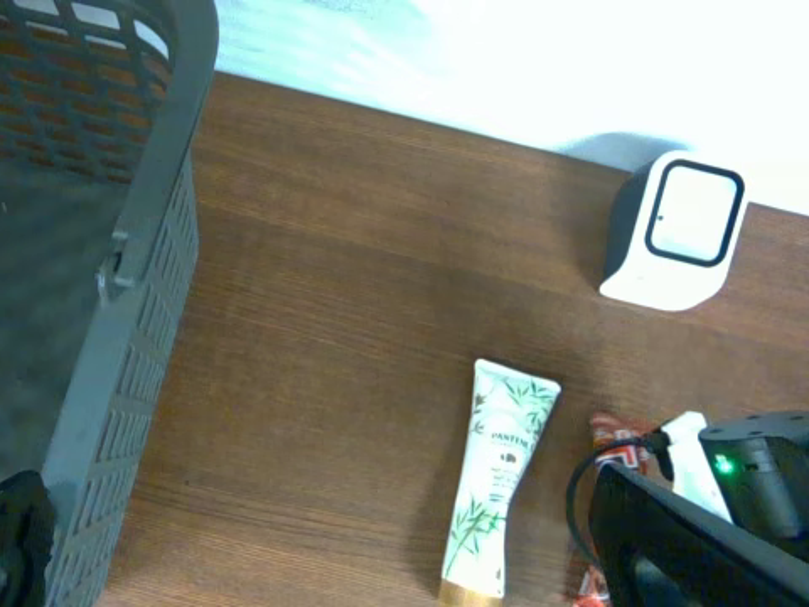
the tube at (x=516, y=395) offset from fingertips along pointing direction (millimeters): 332
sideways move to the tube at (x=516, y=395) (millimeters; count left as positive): -169
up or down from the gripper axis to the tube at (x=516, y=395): down
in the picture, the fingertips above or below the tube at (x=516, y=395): below
